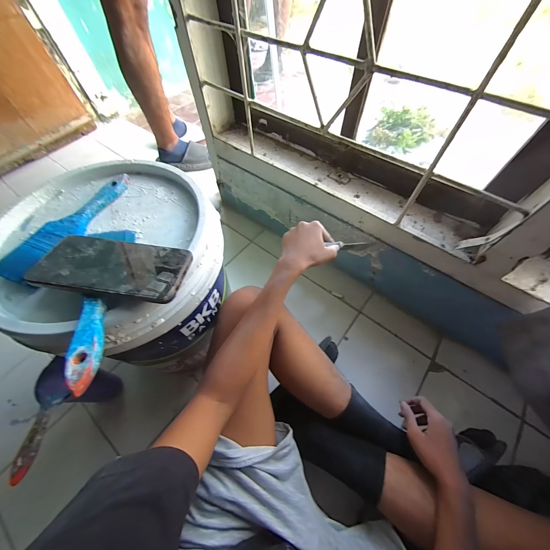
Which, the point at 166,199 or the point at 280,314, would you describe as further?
the point at 280,314

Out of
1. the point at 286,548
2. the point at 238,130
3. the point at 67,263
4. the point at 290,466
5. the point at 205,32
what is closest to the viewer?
the point at 67,263

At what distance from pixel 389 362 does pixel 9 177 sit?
158.6 cm

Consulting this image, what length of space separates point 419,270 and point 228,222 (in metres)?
0.592

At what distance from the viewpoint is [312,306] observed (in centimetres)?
68.0

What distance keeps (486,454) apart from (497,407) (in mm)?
184

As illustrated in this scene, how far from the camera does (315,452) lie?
0.456 metres

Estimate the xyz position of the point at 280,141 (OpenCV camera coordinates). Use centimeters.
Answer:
(1.5, -36.1, 64.5)

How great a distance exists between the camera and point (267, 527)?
336 millimetres

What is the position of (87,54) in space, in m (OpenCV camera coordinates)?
(-0.809, -0.953, 1.027)

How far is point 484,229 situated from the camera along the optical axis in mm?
471

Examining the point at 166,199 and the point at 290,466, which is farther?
the point at 290,466

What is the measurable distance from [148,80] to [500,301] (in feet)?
3.432

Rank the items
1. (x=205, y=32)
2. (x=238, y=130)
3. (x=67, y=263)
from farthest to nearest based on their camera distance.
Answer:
(x=238, y=130)
(x=205, y=32)
(x=67, y=263)

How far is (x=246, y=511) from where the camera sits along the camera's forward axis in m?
0.345

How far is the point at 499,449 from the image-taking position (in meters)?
0.418

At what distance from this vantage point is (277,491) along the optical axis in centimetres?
36.9

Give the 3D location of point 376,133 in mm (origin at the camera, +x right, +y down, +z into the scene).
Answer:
(406, -567, 956)

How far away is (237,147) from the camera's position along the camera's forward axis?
2.078 ft

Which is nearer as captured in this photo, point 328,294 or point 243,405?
point 243,405

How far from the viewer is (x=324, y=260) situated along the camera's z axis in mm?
409

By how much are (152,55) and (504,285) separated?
1.025 m

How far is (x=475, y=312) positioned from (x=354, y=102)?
0.503 meters
